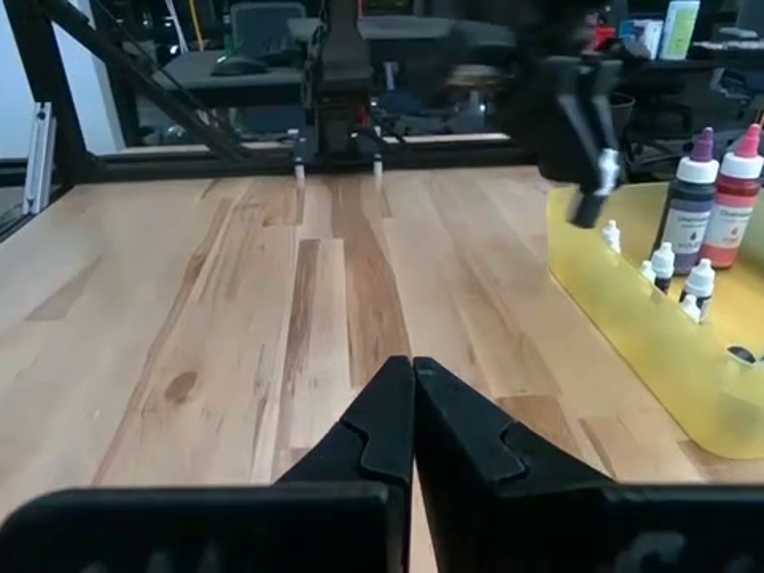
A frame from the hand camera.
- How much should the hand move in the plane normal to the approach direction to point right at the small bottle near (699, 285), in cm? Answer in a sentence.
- In the gripper's own frame, pointing the fingers straight at the small bottle near (699, 285) calls for a shift of 22.9 cm to the right and 7.1 cm down.
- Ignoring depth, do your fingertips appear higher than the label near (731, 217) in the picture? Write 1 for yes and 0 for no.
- 0.
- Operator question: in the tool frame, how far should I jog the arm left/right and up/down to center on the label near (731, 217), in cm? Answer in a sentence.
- Aligning the claw with the label near (731, 217) in the end effector's frame takes 29.5 cm to the right and 3.8 cm down.
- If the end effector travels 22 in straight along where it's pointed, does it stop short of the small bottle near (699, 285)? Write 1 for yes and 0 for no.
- 0
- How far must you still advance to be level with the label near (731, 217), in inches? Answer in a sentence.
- The forward distance from the fingertips along the gripper's axis to the label near (731, 217) is 12.8 in.
